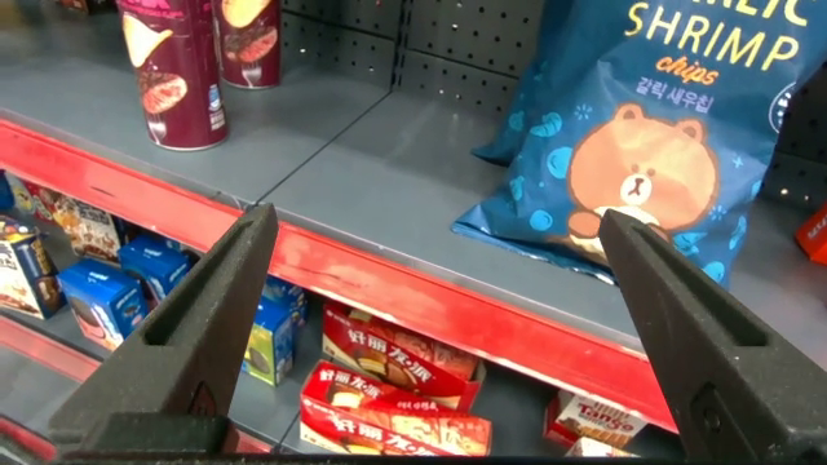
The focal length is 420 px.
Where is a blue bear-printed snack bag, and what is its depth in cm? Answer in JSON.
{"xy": [673, 75], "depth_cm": 25.0}
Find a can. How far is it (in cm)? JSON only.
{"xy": [168, 25], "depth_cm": 29.3}
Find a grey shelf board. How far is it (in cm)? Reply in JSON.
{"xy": [380, 193], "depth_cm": 35.0}
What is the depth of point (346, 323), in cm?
60.2
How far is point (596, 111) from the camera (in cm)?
26.2
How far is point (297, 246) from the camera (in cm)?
30.3
